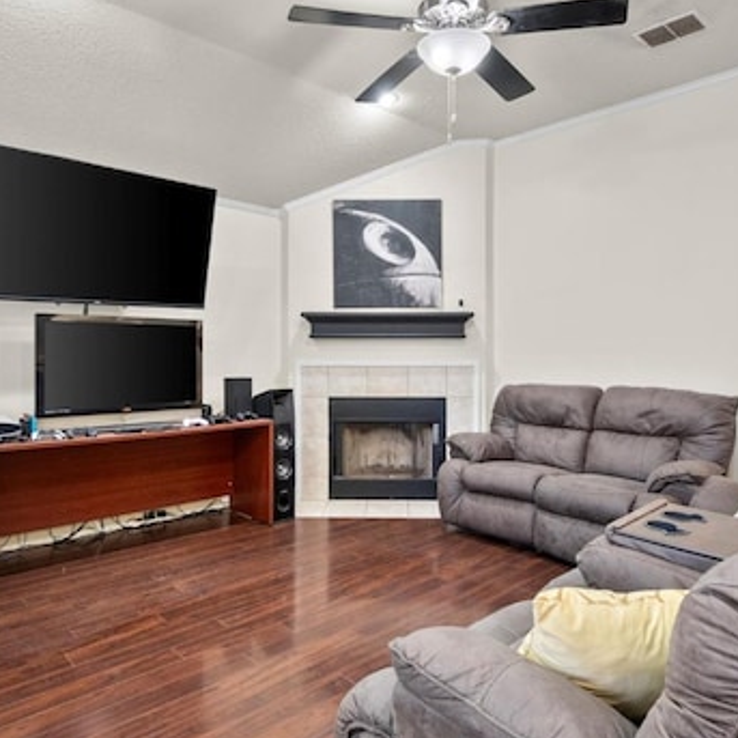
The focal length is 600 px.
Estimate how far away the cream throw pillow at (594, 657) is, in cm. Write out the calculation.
Edge pixels: (517, 650), (670, 650)
Physical size: about 29.0 cm
Size in pixels = 670 - 517 = 153 px
Depth = focal length * physical size / size in pixels = 600 * 29.0 / 153 = 113.7 cm
